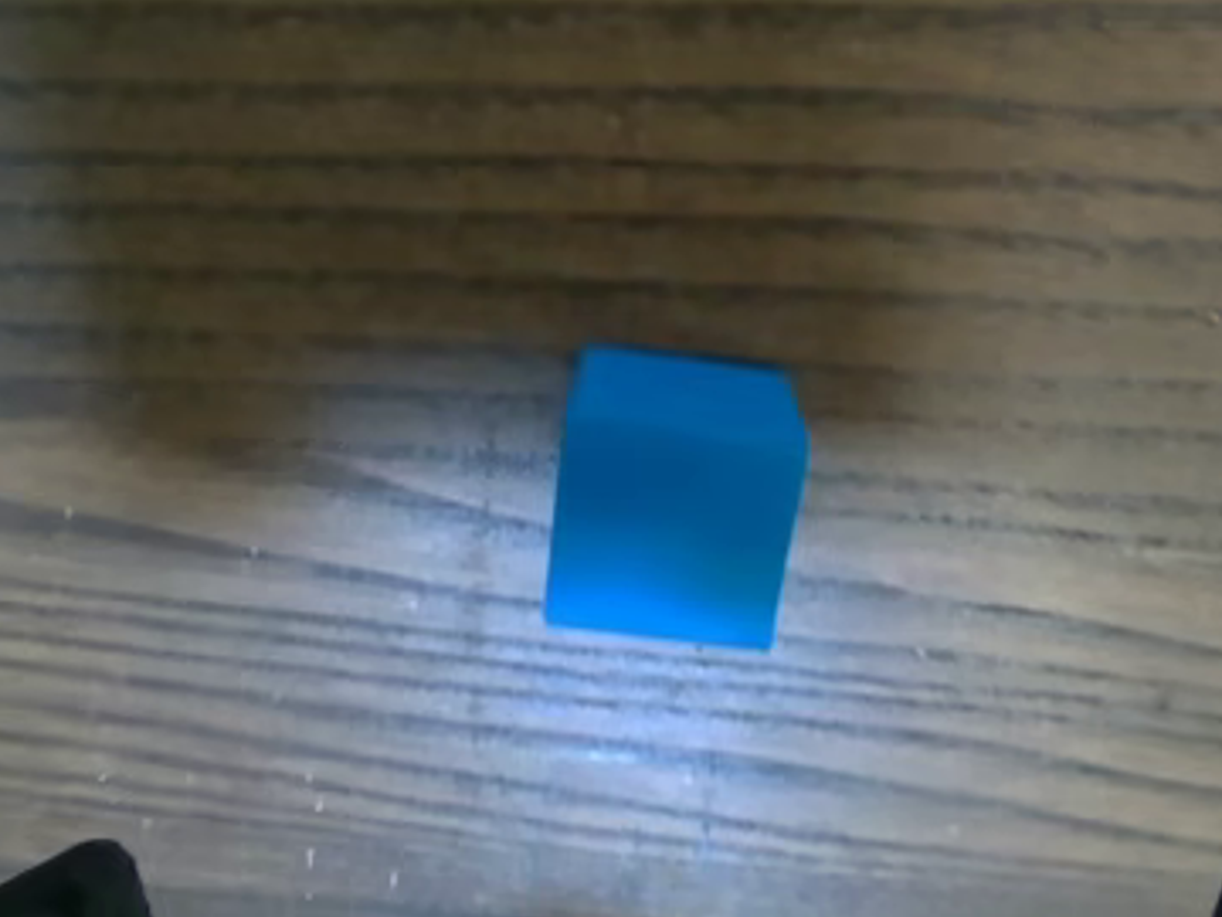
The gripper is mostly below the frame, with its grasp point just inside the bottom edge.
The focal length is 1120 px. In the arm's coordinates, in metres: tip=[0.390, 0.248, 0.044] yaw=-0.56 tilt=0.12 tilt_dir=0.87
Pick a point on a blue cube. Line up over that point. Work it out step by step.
Blue cube: pixel (677, 504)
Going straight down, the gripper lands at: (673, 627)
Error right in the picture: about 0.000 m
Error up in the picture: about 0.027 m
Picture right, in the arm's axes = (cos(yaw), sin(yaw)) = (cos(-0.56), sin(-0.56)) = (0.847, -0.531)
Picture up, in the arm's axes = (-sin(yaw), cos(yaw)) = (0.531, 0.847)
Move = error right * picture right + error up * picture up = 0.000 * (0.847, -0.531) + 0.027 * (0.531, 0.847) = (0.014, 0.023) m
New position = tip + move = (0.390, 0.248) + (0.014, 0.023) = (0.404, 0.271) m
Distance to move = sqrt(0.014^2 + 0.023^2) = 0.027 m
Lined up to begin with (within 0.02 m)? 0.027 >= 0.02, so no
